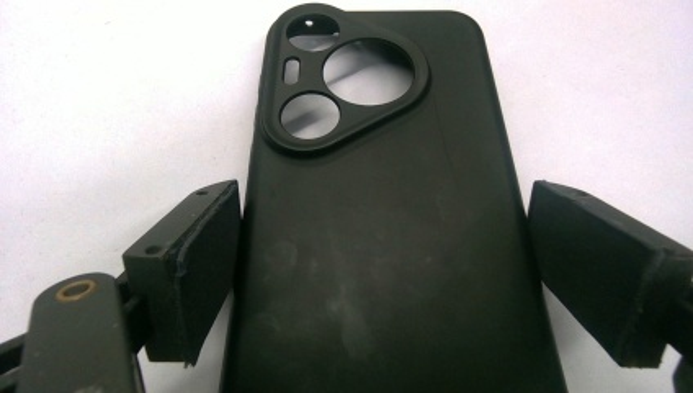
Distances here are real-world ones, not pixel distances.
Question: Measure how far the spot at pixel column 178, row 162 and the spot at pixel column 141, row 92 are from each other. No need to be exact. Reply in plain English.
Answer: That's roughly 36 mm.

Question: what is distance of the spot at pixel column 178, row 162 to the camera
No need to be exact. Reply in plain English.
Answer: It's about 115 mm away.

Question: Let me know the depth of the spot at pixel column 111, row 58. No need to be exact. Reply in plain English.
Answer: Around 136 mm.

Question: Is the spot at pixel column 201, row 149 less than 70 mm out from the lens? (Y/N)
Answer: N.

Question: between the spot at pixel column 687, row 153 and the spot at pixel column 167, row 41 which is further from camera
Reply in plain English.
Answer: I think the spot at pixel column 167, row 41.

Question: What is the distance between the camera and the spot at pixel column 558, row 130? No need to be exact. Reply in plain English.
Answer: About 119 mm.

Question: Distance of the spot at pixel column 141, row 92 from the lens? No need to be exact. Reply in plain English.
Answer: It's roughly 128 mm from the lens.

